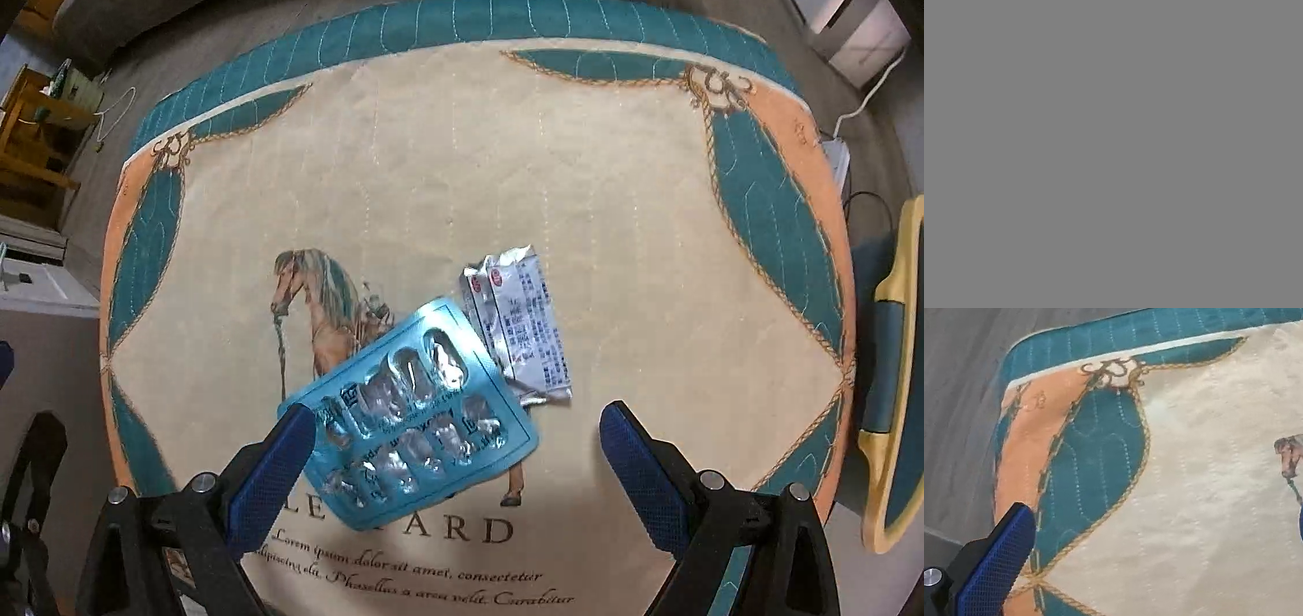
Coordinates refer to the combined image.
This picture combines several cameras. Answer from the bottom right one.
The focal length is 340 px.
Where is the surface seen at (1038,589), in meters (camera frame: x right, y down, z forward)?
(-0.053, 0.088, 0.218)

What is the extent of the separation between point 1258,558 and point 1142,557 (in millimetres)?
74

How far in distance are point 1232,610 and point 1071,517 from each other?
12.3 centimetres

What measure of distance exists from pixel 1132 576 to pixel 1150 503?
0.051m

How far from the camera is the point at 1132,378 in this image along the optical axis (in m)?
0.259

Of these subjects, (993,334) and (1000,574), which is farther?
(993,334)

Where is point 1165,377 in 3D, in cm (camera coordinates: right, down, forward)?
(4.0, -6.6, 25.5)

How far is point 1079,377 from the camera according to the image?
0.873 feet

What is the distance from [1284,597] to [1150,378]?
0.616 ft

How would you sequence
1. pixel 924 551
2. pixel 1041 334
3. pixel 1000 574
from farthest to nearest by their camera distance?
1. pixel 1041 334
2. pixel 924 551
3. pixel 1000 574

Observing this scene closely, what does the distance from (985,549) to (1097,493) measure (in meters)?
0.145

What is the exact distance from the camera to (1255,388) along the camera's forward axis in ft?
0.784

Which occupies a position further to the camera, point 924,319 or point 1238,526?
point 924,319

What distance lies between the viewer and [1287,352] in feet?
0.791

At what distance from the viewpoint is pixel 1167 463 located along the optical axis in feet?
0.770

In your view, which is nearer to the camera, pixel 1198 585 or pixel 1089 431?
pixel 1198 585

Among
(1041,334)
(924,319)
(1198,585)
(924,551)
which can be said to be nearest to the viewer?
(1198,585)

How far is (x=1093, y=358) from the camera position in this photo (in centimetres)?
27.1

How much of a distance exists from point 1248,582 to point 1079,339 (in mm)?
234

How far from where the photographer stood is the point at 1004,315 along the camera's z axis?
2.286 ft

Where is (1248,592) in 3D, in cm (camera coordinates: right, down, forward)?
(8.1, 8.5, 19.0)

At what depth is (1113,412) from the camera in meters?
0.256

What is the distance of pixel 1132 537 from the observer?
220 mm
